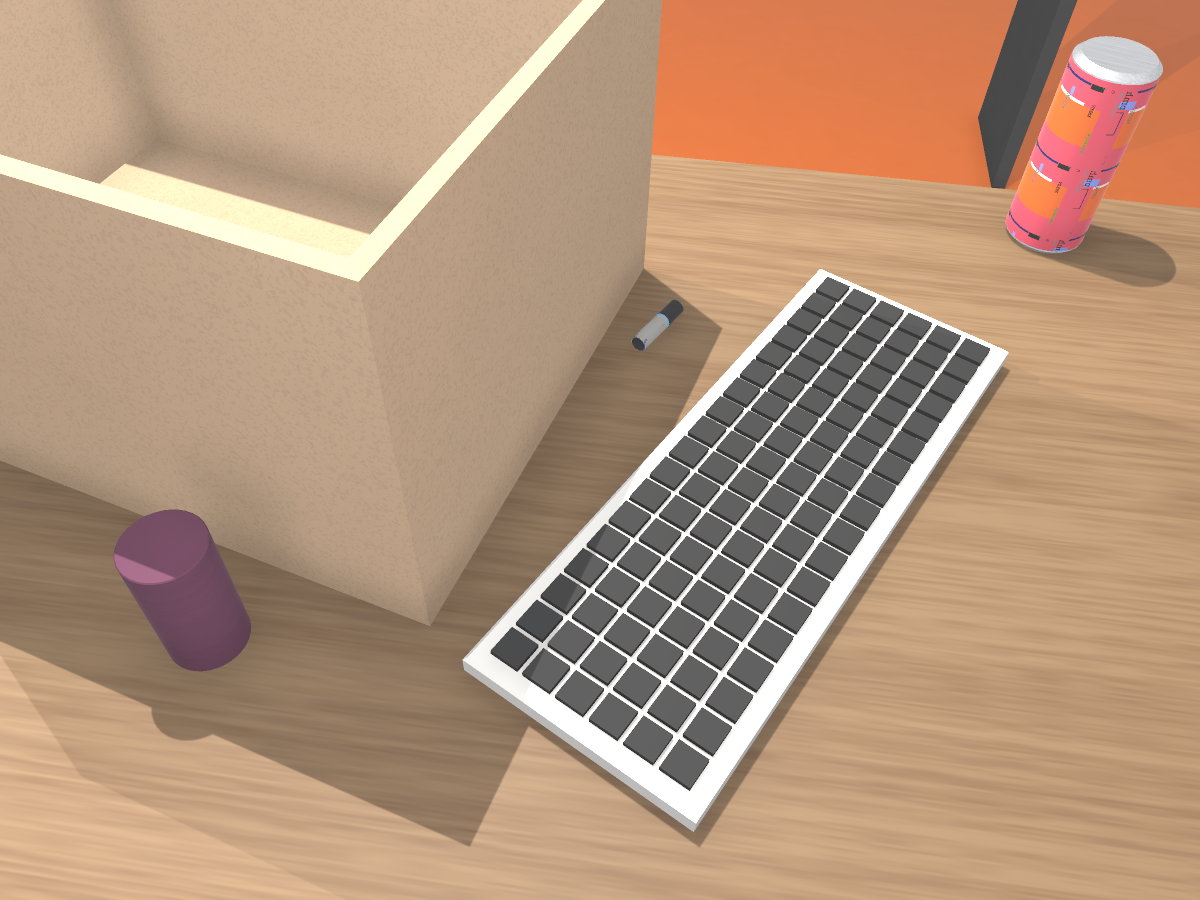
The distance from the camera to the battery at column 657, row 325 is sixty-three centimetres.
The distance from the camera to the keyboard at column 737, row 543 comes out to fifty-two centimetres.
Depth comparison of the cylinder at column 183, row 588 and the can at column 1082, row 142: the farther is the can.
